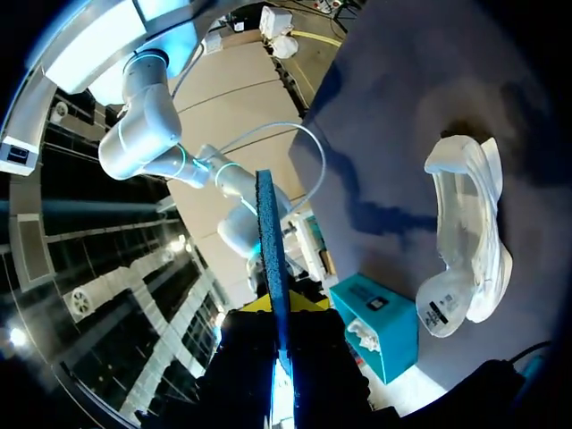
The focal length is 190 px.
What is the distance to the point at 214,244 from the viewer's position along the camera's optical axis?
2173 millimetres

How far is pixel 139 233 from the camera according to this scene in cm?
464.3

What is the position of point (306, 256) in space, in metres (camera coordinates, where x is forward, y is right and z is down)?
(2.105, 0.245, 0.422)

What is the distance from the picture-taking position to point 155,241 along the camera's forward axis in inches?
210.09

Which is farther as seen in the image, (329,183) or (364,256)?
(329,183)

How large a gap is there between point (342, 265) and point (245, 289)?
6.078 ft

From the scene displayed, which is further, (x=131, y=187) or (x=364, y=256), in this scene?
(x=131, y=187)

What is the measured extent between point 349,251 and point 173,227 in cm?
756.7

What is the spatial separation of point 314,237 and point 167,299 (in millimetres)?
5287

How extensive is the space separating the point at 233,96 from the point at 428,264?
2482mm

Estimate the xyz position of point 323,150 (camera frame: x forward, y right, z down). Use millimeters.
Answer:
(600, 133, -230)

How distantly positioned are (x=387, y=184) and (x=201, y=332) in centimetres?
752.2

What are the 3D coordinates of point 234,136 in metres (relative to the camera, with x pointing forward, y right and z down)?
(2.012, -0.583, -0.965)

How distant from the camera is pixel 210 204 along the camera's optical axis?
2041 mm

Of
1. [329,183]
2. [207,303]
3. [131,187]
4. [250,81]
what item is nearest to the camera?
[329,183]

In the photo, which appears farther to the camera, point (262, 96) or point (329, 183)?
point (262, 96)

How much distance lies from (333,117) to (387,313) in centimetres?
55.2

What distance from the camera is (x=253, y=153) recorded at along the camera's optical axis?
204.4 cm

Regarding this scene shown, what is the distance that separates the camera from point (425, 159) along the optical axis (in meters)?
0.241

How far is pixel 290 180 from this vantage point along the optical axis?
2186 mm

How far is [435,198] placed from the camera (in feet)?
0.825

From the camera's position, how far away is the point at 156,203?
226.38 inches

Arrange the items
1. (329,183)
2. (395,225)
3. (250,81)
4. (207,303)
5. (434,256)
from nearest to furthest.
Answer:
(434,256) → (395,225) → (329,183) → (250,81) → (207,303)
